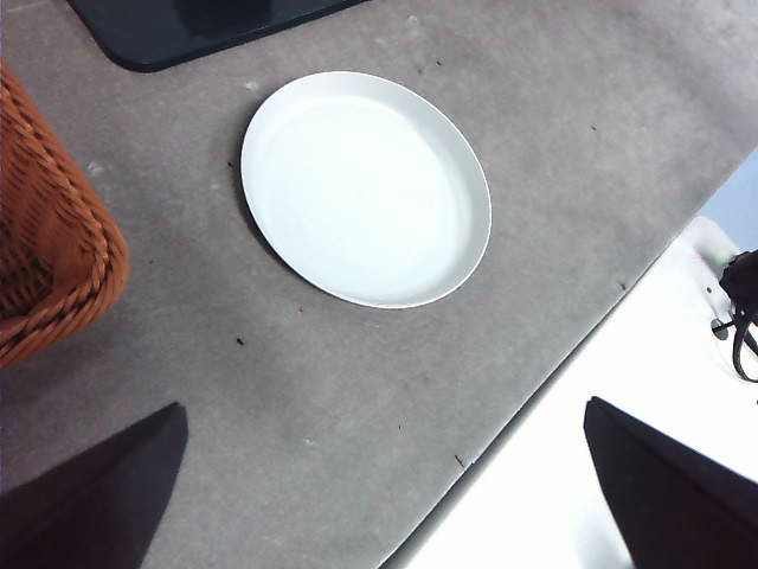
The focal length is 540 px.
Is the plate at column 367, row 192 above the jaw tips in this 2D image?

yes

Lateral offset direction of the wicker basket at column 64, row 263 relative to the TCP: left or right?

left

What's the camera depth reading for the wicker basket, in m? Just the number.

0.275

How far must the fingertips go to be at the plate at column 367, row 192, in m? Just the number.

0.289

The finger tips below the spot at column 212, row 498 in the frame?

no

